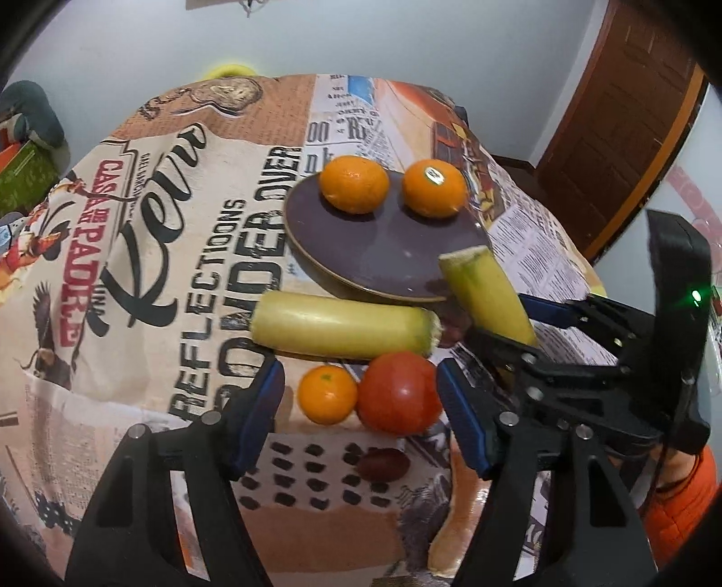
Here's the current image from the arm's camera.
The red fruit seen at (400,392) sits 0.129 metres from the camera.
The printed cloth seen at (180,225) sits 0.214 metres from the camera.
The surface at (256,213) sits 0.238 metres from the camera.
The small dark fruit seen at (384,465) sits 0.124 metres from the camera.
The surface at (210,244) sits 0.203 metres from the camera.
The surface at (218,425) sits 0.069 metres from the camera.
